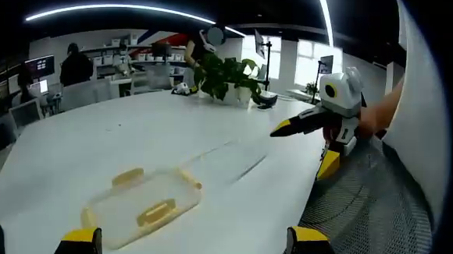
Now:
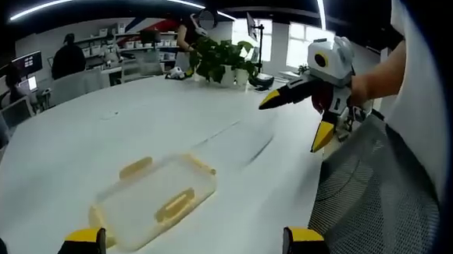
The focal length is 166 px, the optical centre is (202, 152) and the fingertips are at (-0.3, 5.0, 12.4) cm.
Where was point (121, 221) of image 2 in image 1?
[109, 223]
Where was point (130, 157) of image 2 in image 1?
[123, 167]
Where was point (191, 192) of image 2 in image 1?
[173, 202]
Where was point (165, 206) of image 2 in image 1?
[145, 212]
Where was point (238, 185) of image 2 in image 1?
[222, 199]
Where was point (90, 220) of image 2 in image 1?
[82, 220]
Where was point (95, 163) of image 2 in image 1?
[93, 170]
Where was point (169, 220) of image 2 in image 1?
[149, 225]
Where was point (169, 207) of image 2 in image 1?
[149, 213]
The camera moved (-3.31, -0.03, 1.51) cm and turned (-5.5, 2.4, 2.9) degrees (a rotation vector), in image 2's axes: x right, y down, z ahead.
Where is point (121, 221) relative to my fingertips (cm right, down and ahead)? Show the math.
In image 1: (109, 223)
Lens distortion: too large to triangulate
Depth ≈ 18.7 cm
Right of the camera ≈ -10.7 cm
Down from the camera ≈ 9.1 cm
Offset = (right, down, depth) - fingertips = (-10.7, 9.1, 18.7) - (-0.3, 5.0, 12.4) = (-10.4, 4.1, 6.3) cm
If I closed now, would that point be between the fingertips? no
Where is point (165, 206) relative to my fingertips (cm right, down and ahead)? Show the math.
In image 1: (145, 212)
Lens distortion: too large to triangulate
Depth ≈ 17.8 cm
Right of the camera ≈ -4.2 cm
Down from the camera ≈ 6.2 cm
Offset = (right, down, depth) - fingertips = (-4.2, 6.2, 17.8) - (-0.3, 5.0, 12.4) = (-3.9, 1.2, 5.4) cm
If I closed now, would that point be between the fingertips? no
